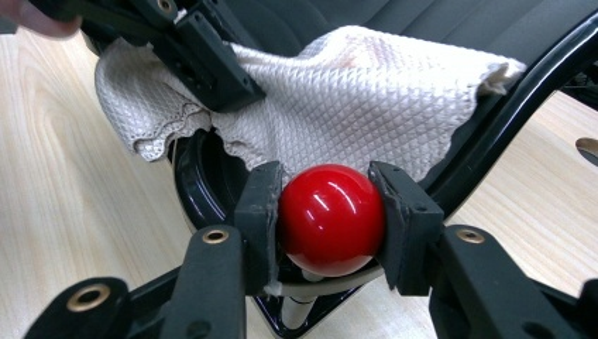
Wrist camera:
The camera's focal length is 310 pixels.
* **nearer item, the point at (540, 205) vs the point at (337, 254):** point at (337, 254)
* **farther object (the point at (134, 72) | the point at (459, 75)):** point at (134, 72)
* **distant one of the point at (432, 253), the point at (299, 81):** point at (299, 81)
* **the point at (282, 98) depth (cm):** 12.6
